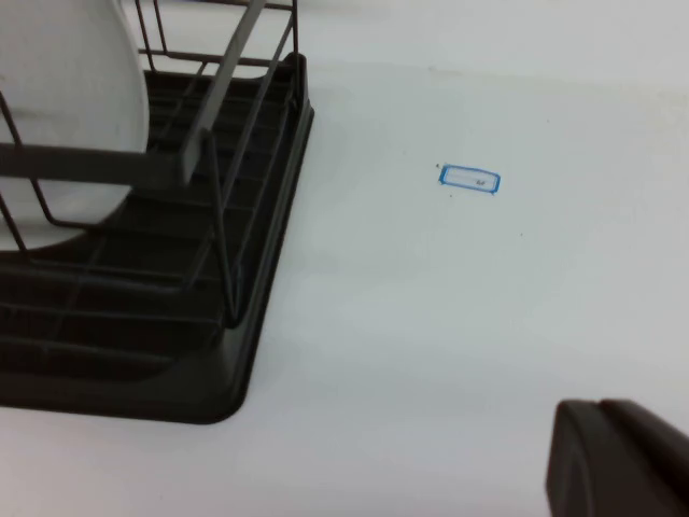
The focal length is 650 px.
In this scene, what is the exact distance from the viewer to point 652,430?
0.335ft

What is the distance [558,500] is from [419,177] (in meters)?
0.33

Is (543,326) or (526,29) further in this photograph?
(526,29)

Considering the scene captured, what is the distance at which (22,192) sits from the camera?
305mm

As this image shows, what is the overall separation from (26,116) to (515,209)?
0.885 ft

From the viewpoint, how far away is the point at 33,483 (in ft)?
0.84

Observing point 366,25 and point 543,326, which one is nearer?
point 543,326

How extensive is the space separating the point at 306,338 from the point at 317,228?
0.278ft

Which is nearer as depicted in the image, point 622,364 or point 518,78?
point 622,364

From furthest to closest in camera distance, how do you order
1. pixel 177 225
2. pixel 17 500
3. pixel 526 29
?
pixel 526 29 > pixel 177 225 > pixel 17 500

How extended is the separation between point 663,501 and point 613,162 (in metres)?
0.40

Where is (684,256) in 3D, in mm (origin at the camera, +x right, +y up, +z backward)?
(193, 9, -372)

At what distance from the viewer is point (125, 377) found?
26.4 centimetres

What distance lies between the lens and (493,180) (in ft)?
1.39

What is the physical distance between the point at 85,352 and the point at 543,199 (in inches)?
11.06

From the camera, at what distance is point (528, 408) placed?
0.29m

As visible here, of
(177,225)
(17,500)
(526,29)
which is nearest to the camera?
(17,500)

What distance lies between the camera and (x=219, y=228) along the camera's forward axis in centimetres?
25.5

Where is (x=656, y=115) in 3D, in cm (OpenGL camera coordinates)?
(23.2, 11.6, -48.7)

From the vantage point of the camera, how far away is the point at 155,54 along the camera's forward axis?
0.48 meters

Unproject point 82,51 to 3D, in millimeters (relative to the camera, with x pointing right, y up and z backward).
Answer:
(-106, 90, -268)

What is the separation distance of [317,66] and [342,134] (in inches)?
3.82

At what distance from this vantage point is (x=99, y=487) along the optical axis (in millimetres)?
256
